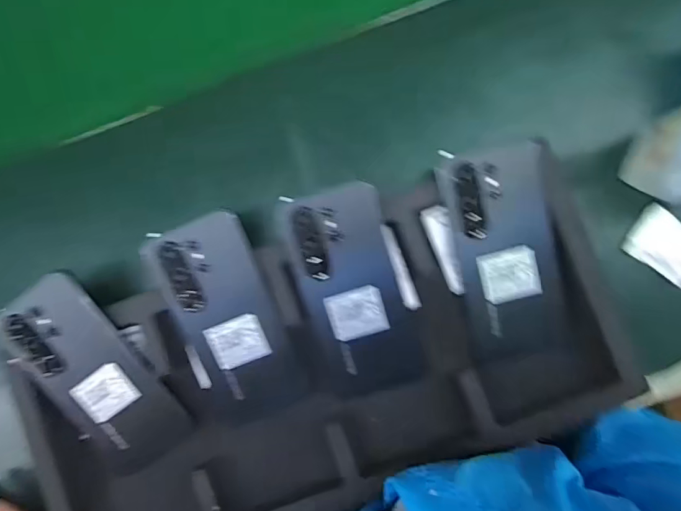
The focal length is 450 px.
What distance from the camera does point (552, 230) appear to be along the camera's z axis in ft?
1.166

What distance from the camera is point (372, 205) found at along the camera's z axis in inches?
13.84

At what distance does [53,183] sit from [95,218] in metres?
0.072

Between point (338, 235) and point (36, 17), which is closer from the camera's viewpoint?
point (338, 235)

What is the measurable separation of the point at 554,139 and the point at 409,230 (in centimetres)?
13.9

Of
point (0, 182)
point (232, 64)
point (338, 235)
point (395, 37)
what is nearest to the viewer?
point (338, 235)

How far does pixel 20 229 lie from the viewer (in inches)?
20.73

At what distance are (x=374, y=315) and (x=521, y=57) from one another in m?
0.248

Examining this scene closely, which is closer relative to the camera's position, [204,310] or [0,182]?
[204,310]

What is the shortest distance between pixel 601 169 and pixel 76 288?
0.439 m

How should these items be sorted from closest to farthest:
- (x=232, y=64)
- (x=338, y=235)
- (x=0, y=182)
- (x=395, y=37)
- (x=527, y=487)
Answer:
(x=527, y=487) → (x=338, y=235) → (x=395, y=37) → (x=0, y=182) → (x=232, y=64)

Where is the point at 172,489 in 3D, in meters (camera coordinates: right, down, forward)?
(-0.143, 0.200, 0.388)

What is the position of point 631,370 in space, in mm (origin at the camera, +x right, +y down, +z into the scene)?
(225, 89, 348)

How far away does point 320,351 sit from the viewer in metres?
0.371

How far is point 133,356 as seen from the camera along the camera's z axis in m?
0.377

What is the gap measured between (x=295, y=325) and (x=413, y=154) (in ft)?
0.604

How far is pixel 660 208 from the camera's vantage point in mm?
375

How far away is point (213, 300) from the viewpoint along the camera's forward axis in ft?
1.199

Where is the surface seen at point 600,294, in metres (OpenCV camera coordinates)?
(0.203, 0.031, 0.351)

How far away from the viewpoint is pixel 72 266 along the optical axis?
1.954ft

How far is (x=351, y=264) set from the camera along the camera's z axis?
360mm

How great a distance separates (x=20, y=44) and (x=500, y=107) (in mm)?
519

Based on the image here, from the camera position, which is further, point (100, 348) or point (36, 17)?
point (36, 17)
